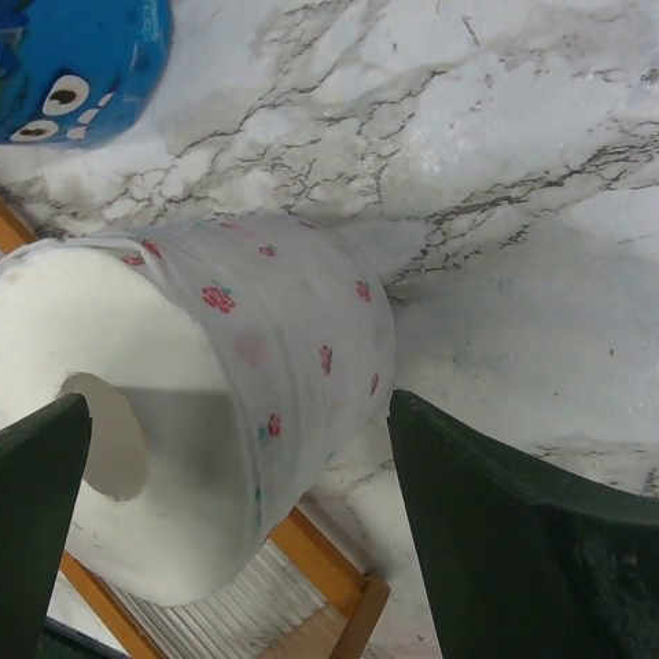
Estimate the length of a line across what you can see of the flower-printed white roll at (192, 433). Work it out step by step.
Real size ~ 10.5 cm
Opposite edges: (165, 226), (213, 592)
Size in pixels = sqrt((213 - 165)**2 + (592 - 226)**2) = 369 px
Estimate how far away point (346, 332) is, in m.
0.181
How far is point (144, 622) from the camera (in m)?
0.367
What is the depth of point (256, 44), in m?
0.220
